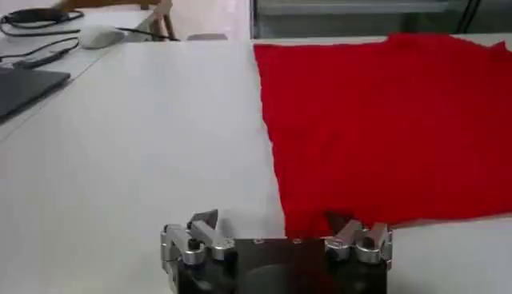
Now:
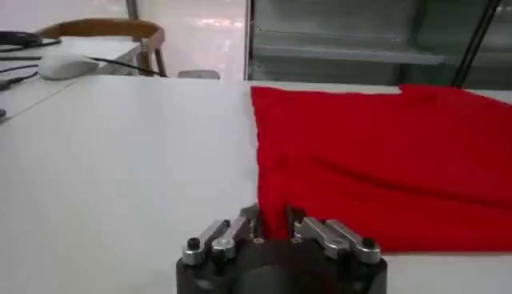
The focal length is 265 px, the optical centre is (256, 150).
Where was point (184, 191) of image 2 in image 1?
[209, 119]
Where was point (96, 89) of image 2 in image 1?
[128, 55]
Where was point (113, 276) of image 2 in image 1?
[173, 162]
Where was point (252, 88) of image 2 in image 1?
[255, 46]
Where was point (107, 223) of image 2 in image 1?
[163, 138]
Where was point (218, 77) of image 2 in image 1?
[225, 38]
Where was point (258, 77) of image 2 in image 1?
[265, 36]
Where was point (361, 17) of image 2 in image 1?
out of view
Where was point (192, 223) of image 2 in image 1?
[216, 136]
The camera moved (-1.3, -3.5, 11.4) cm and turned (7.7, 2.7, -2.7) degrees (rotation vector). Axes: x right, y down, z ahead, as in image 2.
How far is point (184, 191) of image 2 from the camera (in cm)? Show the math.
Same point in image 1: (209, 119)
Lens distortion: small
Without the rotation = (209, 119) rotated by (-7.7, -2.7, 2.7) degrees = (197, 152)
Disparity in y = 152 - 191 = -39 px
Pixels from centre = 152 - 150 = 2 px
Depth = (focal length * move down - pixels from centre * move ahead) / disparity = (265 * (-3.5) - 2 * 11.4) / (-39) = (-927.5 - 22.8) / (-39) = -950.3 / (-39) = 24.4 cm
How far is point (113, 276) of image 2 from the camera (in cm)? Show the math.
Same point in image 1: (173, 162)
Lens distortion: small
Without the rotation = (173, 162) rotated by (-7.7, -2.7, 2.7) degrees = (156, 194)
Disparity in y = 194 - 276 = -82 px
Pixels from centre = 194 - 150 = 44 px
Depth = (focal length * move down - pixels from centre * move ahead) / disparity = (265 * (-3.5) - 44 * 11.4) / (-82) = (-927.5 - 501.6) / (-82) = -1429.1 / (-82) = 17.4 cm
